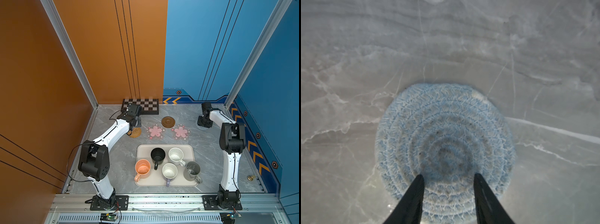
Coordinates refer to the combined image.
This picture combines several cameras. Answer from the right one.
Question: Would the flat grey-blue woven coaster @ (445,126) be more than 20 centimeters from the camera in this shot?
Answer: No

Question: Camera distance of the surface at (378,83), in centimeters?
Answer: I'd say 9.4 centimeters.

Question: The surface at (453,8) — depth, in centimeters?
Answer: It's about 8.9 centimeters away.

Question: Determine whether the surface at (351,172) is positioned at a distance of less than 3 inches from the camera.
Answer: No

